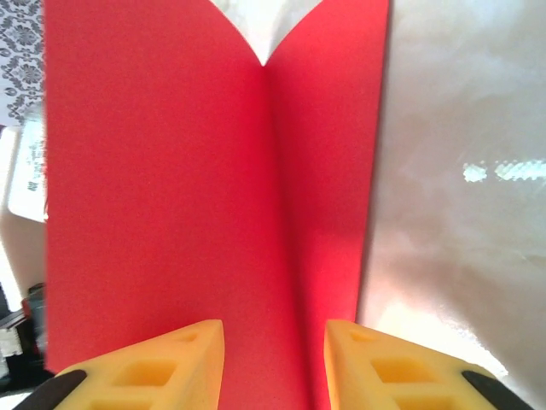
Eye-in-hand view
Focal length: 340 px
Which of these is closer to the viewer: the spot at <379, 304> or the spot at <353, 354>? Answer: the spot at <353, 354>
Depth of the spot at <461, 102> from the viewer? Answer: 8.5 cm
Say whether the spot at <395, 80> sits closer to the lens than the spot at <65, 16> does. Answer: no
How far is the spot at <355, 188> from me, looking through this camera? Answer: 11.3 cm
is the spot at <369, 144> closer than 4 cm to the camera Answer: no
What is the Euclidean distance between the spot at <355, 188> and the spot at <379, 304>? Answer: 4.0 cm
